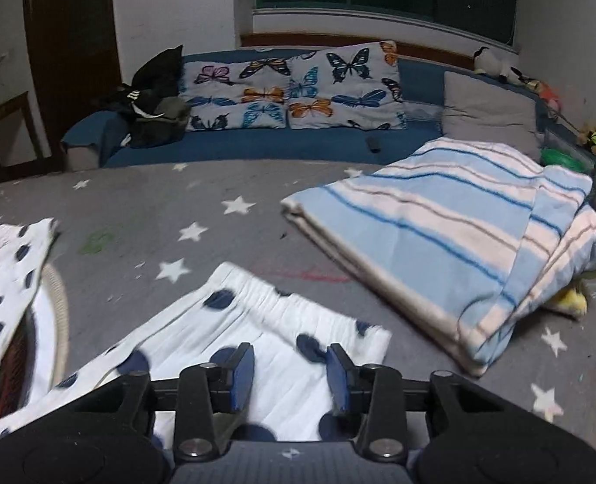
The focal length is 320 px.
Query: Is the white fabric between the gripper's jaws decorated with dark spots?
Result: Yes, the white fabric is decorated with dark spots.
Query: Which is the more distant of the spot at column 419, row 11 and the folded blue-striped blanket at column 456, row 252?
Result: spot at column 419, row 11
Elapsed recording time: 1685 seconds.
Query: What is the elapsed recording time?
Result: The elapsed recording time is 1685 seconds.
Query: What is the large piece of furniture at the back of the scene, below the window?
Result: A blue sofa
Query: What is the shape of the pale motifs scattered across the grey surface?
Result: Five-pointed stars
